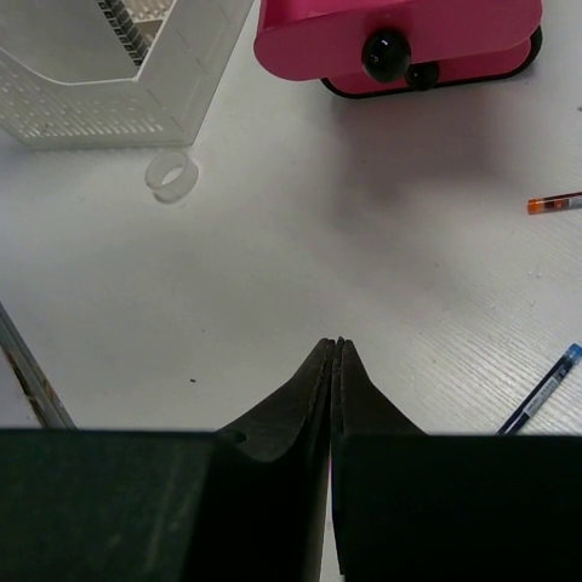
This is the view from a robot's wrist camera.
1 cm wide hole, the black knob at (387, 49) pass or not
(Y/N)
N
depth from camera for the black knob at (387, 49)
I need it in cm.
about 28.0 cm
